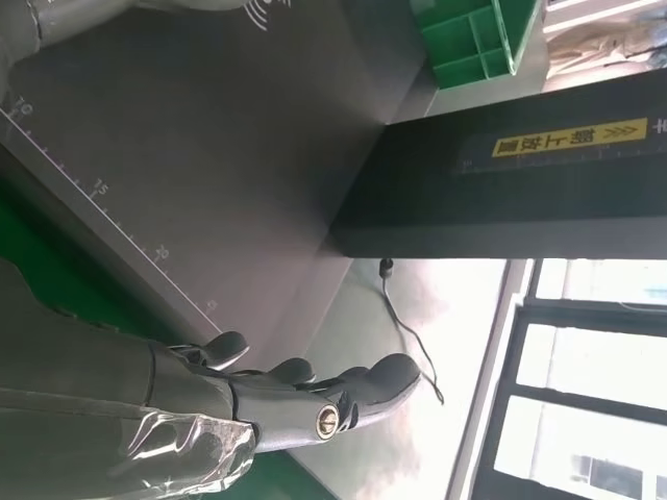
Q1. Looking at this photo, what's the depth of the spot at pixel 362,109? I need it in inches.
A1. 17 in

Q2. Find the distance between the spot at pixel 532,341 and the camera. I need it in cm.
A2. 271 cm

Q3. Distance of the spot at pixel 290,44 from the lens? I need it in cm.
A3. 34 cm

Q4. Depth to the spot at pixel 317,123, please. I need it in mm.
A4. 366 mm

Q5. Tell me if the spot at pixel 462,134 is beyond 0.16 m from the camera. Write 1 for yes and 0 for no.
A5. 1

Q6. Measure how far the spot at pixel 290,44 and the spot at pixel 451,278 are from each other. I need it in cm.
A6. 46 cm

